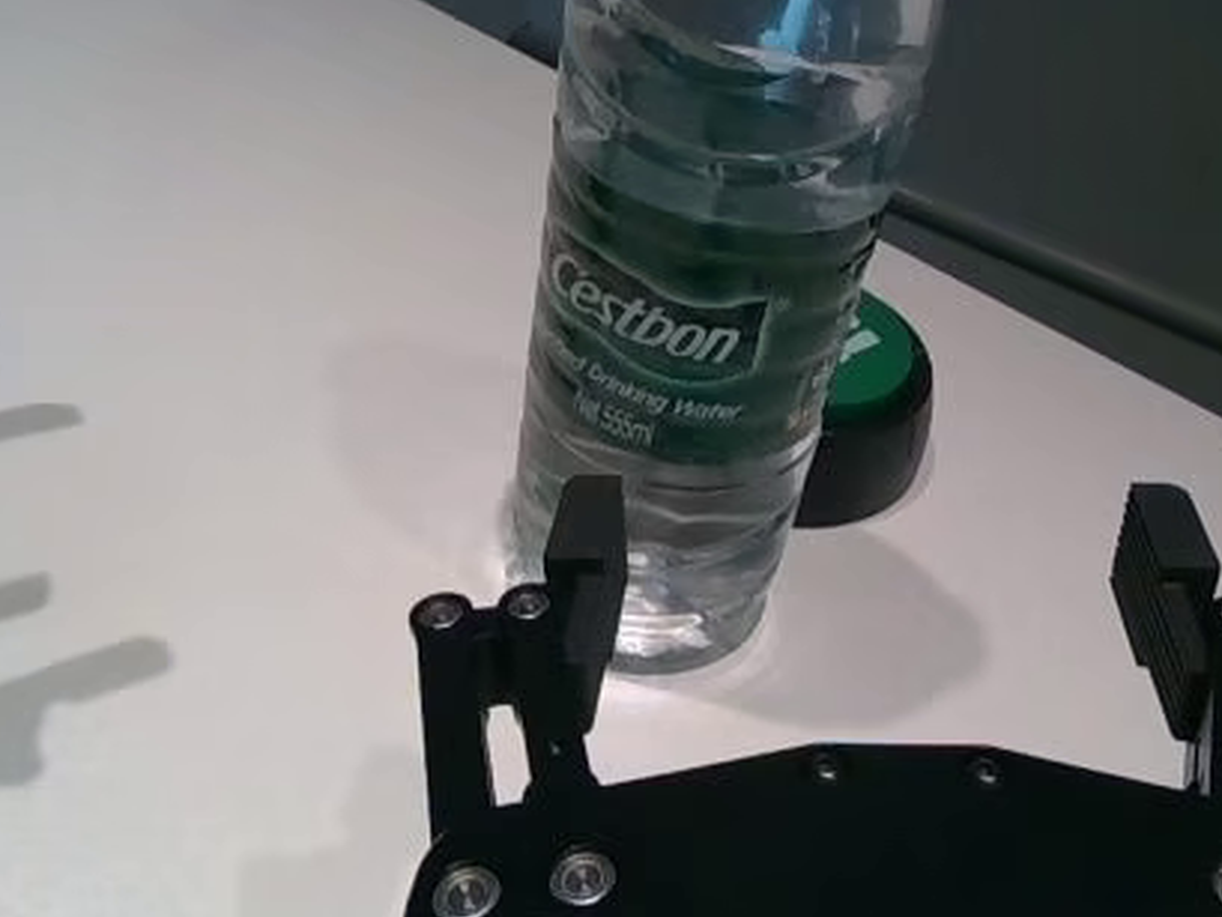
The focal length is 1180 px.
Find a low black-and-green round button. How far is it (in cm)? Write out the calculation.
Position in the image: (879, 407)
Edge pixels: (852, 520), (902, 320)
Size in pixels = √((902 − 852)² + (520 − 320)²) = 206 px
Actual size ≈ 6.2 cm
Distance = focal length × actual size / size in pixels = 1180 × 6.2 / 206 = 35.5 cm
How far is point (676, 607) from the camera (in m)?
0.26
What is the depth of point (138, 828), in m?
0.23
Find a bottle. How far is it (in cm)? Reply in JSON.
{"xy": [751, 13], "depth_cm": 17.8}
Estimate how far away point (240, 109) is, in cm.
45.3
